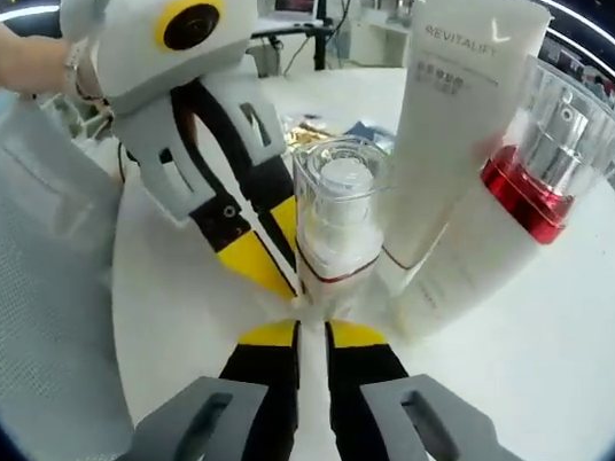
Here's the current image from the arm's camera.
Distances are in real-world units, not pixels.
Measure point column 282, row 311 to point column 310, row 213, straight line.
=> approximately 10.8 cm
How far off is point column 452, row 299 from whoever took this picture?
=> approximately 9.5 cm
How much distance separates the camera from point column 360, row 329?
=> approximately 9.6 cm
As seen in the photo, which lies farther from the camera: point column 310, row 213 or point column 191, row 275?
=> point column 191, row 275
Of the two, point column 146, row 127 and point column 282, row 311, which is closest to the camera?
=> point column 146, row 127
Report the depth value at point column 314, row 263.
=> approximately 8.7 cm
